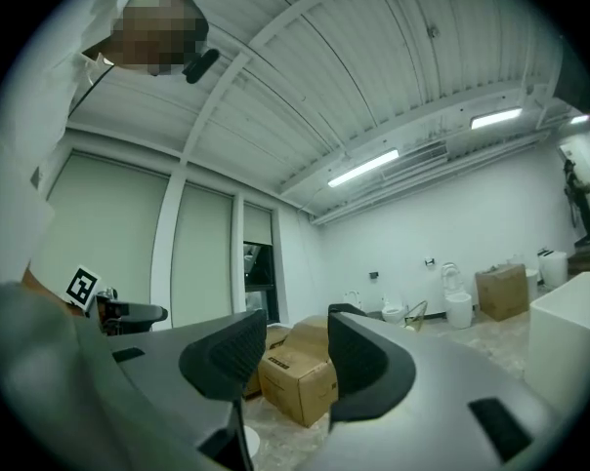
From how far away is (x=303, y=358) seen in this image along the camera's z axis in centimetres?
100.7

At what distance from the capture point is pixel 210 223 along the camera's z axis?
6.453 feet

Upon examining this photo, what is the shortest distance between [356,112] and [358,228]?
2362mm

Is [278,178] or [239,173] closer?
[239,173]

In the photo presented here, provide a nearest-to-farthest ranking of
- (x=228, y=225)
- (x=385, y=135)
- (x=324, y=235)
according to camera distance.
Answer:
(x=385, y=135), (x=228, y=225), (x=324, y=235)

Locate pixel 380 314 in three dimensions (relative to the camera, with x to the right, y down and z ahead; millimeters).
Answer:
(1599, 1496, 2364)

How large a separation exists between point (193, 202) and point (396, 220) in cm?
359.8

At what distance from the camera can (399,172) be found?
2.23 meters

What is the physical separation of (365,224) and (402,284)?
1.48 metres

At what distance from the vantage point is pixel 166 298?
120.6 cm

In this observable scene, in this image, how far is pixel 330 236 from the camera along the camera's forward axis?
367.8 centimetres

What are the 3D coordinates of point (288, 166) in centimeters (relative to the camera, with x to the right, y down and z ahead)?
(-10.7, -112.8, 228.8)

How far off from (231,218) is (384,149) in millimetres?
2590

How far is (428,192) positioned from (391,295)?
85.05 inches

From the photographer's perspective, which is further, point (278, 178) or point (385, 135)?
point (278, 178)

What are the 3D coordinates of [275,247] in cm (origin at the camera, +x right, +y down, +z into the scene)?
(-35.4, 21.9, 274.4)

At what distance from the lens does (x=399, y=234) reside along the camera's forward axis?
2614 mm

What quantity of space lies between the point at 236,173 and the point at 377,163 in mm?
2123

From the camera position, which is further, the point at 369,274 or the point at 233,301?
the point at 369,274

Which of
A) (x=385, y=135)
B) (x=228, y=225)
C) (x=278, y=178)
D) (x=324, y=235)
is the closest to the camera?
(x=385, y=135)

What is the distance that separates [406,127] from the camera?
1.38 meters

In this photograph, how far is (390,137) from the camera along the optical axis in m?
1.72

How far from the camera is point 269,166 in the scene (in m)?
2.24
